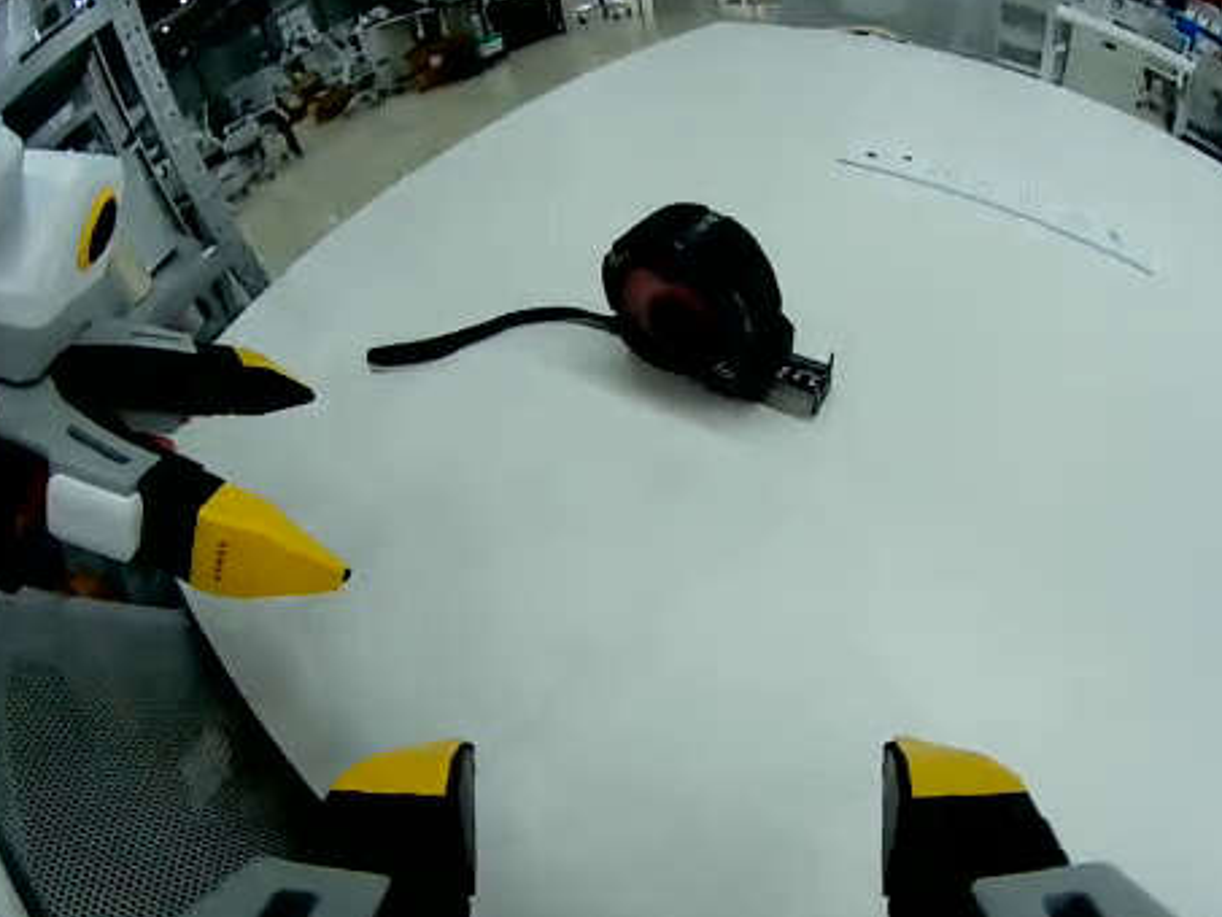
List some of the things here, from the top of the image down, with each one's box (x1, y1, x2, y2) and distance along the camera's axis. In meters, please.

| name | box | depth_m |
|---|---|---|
| white ruler | [839, 143, 1155, 275] | 0.386 |
| black tape measure | [367, 202, 834, 415] | 0.239 |

